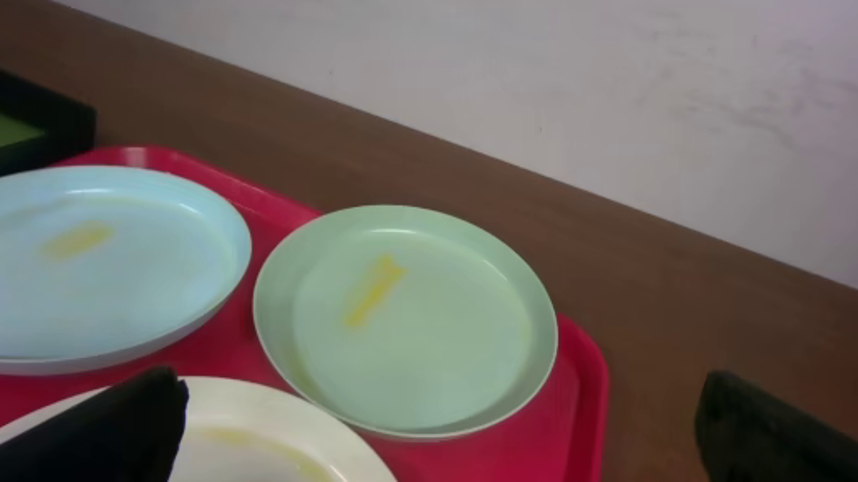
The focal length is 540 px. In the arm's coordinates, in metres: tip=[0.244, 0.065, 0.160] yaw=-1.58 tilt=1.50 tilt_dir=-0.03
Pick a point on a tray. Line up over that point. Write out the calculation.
Tray: at (532, 457)
Where the gripper would land: below the picture
Offset right in the picture ≈ 0.092 m
Offset up in the picture ≈ 0.121 m
Picture right, in the arm's axes = (cos(yaw), sin(yaw)) = (cos(-1.58), sin(-1.58)) = (-0.009, -1.000)
Picture up, in the arm's axes = (-sin(yaw), cos(yaw)) = (1.000, -0.009)
Move = offset right × picture right + offset up × picture up = 0.092 × (-0.009, -1.000) + 0.121 × (1.000, -0.009) = (0.120, -0.093) m
New position = tip + move = (0.244, 0.065) + (0.120, -0.093) = (0.364, -0.028) m
Distance to move = √(0.120² + (-0.093)²) = 0.152 m
Lined up already (within 0.02 m)? 0.152 ≥ 0.02, so no
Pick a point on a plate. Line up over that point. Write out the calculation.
Plate: at (267, 448)
Where the gripper would land: below the picture
Offset right in the picture ≈ -0.045 m
Offset up in the picture ≈ 0.100 m
Picture right, in the arm's axes = (cos(yaw), sin(yaw)) = (cos(-1.58), sin(-1.58)) = (-0.009, -1.000)
Picture up, in the arm's axes = (-sin(yaw), cos(yaw)) = (1.000, -0.009)
Move = offset right × picture right + offset up × picture up = -0.045 × (-0.009, -1.000) + 0.100 × (1.000, -0.009) = (0.100, 0.044) m
New position = tip + move = (0.244, 0.065) + (0.100, 0.044) = (0.344, 0.109) m
Distance to move = √(0.100² + 0.044²) = 0.109 m
Lined up already (within 0.02 m)? 0.109 ≥ 0.02, so no
